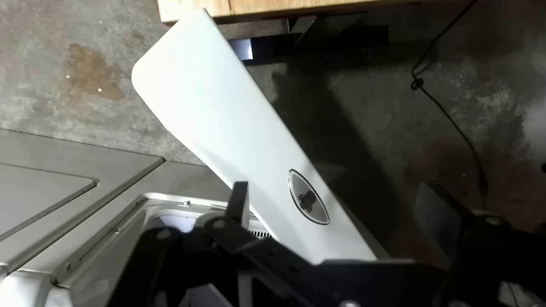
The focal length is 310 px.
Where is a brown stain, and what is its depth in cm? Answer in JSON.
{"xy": [94, 76], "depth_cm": 118.8}
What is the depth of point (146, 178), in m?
1.02
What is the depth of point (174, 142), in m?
1.25
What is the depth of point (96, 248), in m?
0.60
